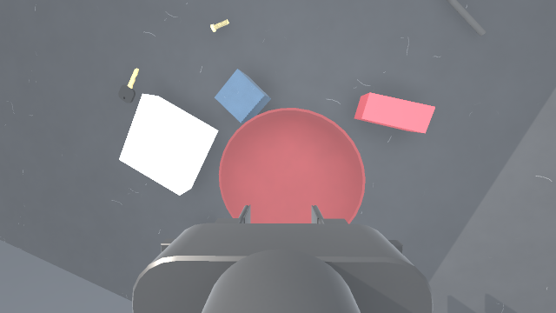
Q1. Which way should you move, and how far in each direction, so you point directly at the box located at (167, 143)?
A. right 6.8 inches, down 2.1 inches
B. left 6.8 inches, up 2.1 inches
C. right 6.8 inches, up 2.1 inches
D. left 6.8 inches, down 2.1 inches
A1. B

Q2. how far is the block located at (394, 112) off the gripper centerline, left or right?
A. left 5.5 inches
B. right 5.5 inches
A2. B

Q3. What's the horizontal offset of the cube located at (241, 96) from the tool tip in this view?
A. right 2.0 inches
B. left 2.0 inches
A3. B

